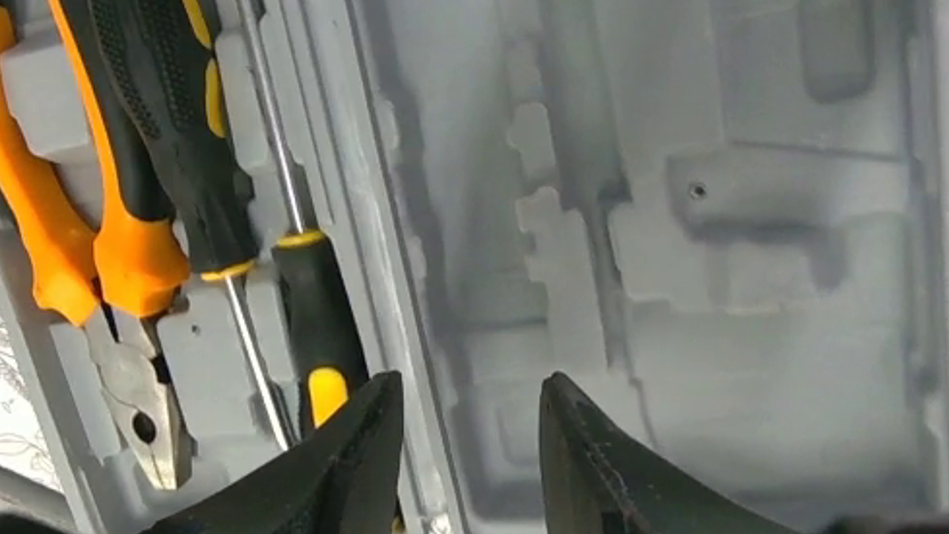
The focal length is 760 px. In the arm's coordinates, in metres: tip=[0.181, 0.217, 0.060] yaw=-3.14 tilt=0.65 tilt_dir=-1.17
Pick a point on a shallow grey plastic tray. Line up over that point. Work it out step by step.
Shallow grey plastic tray: pixel (631, 140)
Spot straight below the gripper: (533, 310)
Gap right in the image ≈ 0.023 m
Gap up in the image ≈ 0.044 m
Image right, in the arm's axes = (cos(yaw), sin(yaw)) = (cos(-3.14), sin(-3.14)) = (-1.000, -0.002)
Image up, in the arm's axes = (-sin(yaw), cos(yaw)) = (0.002, -1.000)
Move = gap right × image right + gap up × image up = 0.023 × (-1.000, -0.002) + 0.044 × (0.002, -1.000) = (-0.023, -0.044) m
New position = tip + move = (0.181, 0.217) + (-0.023, -0.044) = (0.158, 0.173) m
Length of the move = √((-0.023)² + (-0.044)²) = 0.050 m
Lined up to begin with (within 0.02 m)? 0.050 ≥ 0.02, so no
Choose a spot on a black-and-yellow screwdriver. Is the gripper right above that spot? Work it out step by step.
Black-and-yellow screwdriver: pixel (148, 20)
Spot straight below the gripper: (533, 310)
Gap right in the image ≈ -0.086 m
Gap up in the image ≈ 0.072 m
Image right, in the arm's axes = (cos(yaw), sin(yaw)) = (cos(-3.14), sin(-3.14)) = (-1.000, -0.002)
Image up, in the arm's axes = (-sin(yaw), cos(yaw)) = (0.002, -1.000)
Move = gap right × image right + gap up × image up = -0.086 × (-1.000, -0.002) + 0.072 × (0.002, -1.000) = (0.086, -0.072) m
New position = tip + move = (0.181, 0.217) + (0.086, -0.072) = (0.267, 0.145) m
Length of the move = √(0.086² + (-0.072)²) = 0.112 m
Lined up (within 0.02 m)? 0.112 ≥ 0.02, so no
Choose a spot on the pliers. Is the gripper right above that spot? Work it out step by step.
Pliers: pixel (109, 278)
Spot straight below the gripper: (533, 310)
Gap right in the image ≈ -0.114 m
Gap up in the image ≈ 0.006 m
Image right, in the arm's axes = (cos(yaw), sin(yaw)) = (cos(-3.14), sin(-3.14)) = (-1.000, -0.002)
Image up, in the arm's axes = (-sin(yaw), cos(yaw)) = (0.002, -1.000)
Move = gap right × image right + gap up × image up = -0.114 × (-1.000, -0.002) + 0.006 × (0.002, -1.000) = (0.114, -0.006) m
New position = tip + move = (0.181, 0.217) + (0.114, -0.006) = (0.295, 0.211) m
Length of the move = √(0.114² + (-0.006)²) = 0.114 m
Lined up (within 0.02 m)? 0.114 ≥ 0.02, so no
